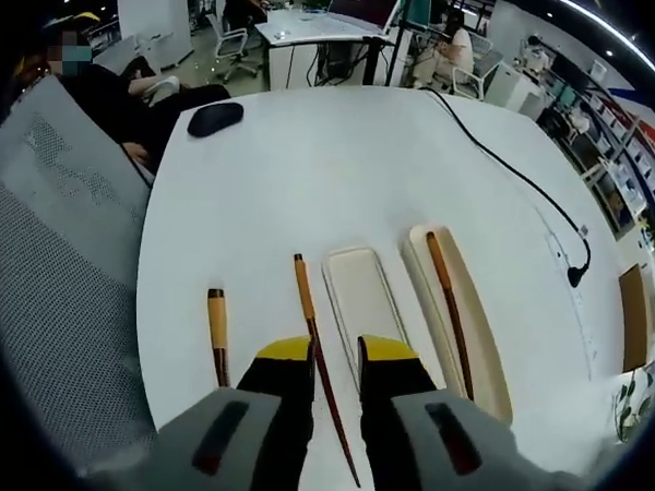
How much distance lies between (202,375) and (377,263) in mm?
194

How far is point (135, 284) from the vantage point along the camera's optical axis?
0.674ft

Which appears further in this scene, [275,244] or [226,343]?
[275,244]

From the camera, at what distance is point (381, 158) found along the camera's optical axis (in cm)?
29.4

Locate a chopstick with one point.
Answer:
(316, 350)

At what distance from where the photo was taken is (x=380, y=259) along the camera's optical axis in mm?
222

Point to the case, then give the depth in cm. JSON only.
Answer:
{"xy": [360, 297], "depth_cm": 20.2}

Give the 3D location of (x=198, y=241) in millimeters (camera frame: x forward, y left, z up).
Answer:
(218, 137, 3)

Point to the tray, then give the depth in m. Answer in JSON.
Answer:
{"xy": [484, 339], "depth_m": 0.168}

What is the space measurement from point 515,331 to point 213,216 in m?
0.370

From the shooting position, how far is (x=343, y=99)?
1.229 feet

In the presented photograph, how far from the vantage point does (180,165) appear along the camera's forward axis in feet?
0.892

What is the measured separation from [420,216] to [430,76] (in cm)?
201.0

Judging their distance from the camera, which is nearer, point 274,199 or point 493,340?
point 493,340

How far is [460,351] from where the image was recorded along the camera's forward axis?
170mm

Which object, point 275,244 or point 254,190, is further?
point 254,190

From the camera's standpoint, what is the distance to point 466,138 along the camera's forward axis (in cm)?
35.6

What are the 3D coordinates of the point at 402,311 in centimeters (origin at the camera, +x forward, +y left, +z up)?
(19.7, -6.8, -6.1)

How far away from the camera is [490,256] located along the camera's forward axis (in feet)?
0.756

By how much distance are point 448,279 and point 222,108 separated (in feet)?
1.312
